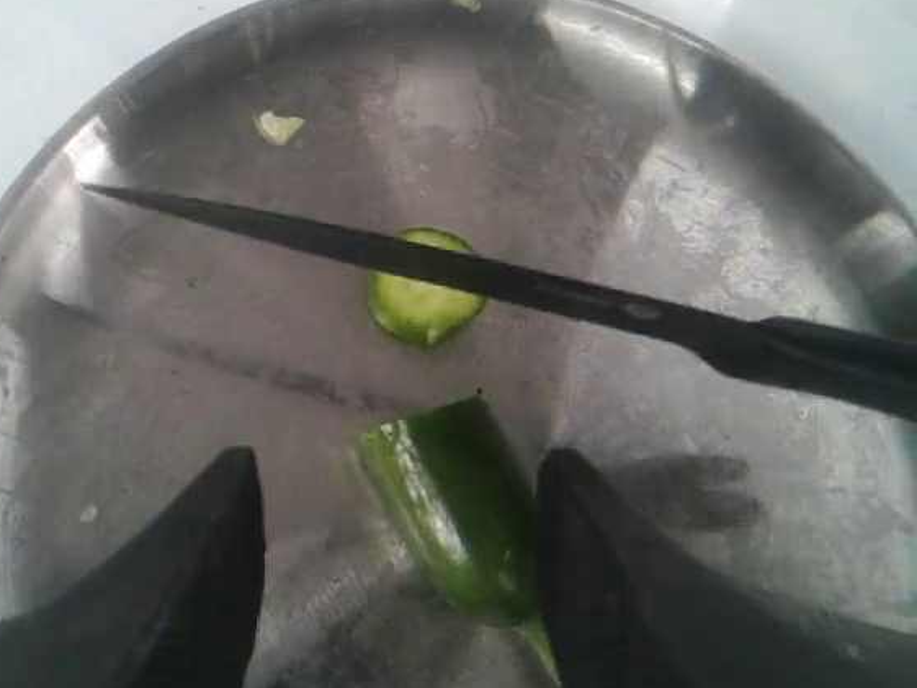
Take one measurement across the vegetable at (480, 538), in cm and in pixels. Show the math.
True span ≈ 6.4 cm
Opposite edges: (413, 415), (555, 675)
Span in pixels = √((555 − 413)² + (675 − 415)²) = 296 px
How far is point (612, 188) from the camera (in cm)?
21.8
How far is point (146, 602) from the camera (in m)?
0.08
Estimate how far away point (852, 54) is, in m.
0.26
